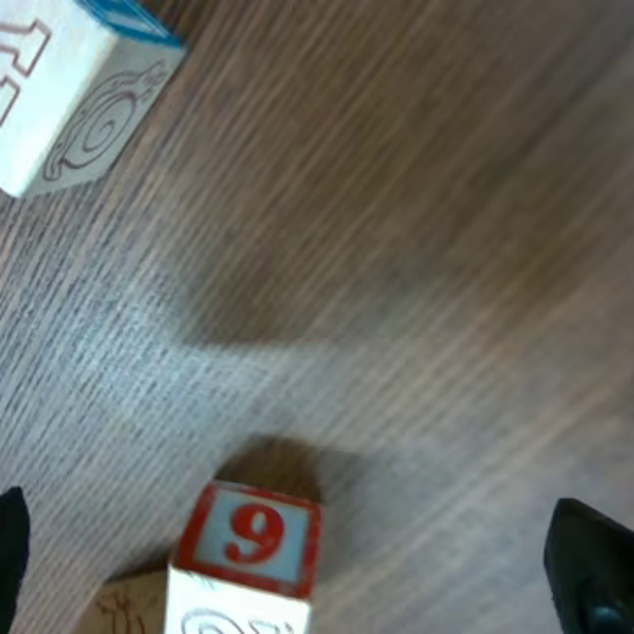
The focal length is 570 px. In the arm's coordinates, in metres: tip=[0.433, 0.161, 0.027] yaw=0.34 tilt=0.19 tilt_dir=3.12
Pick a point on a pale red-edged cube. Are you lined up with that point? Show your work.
Pale red-edged cube: pixel (243, 562)
Where the gripper would land: (315, 414)
Error right in the image ≈ -0.011 m
Error up in the image ≈ -0.023 m
Image right, in the arm's axes = (cos(yaw), sin(yaw)) = (cos(0.34), sin(0.34)) = (0.943, 0.333)
Image up, in the arm's axes = (-sin(yaw), cos(yaw)) = (-0.333, 0.943)
Move = error right · image right + error up · image up = -0.011 · (0.943, 0.333) + (-0.023) · (-0.333, 0.943) = (-0.003, -0.025) m
Target = tip + move = (0.433, 0.161) + (-0.003, -0.025) = (0.430, 0.136) m
Length of the move = √((-0.003)² + (-0.025)²) = 0.025 m
Lined up (within 0.02 m)? 0.025 ≥ 0.02, so no
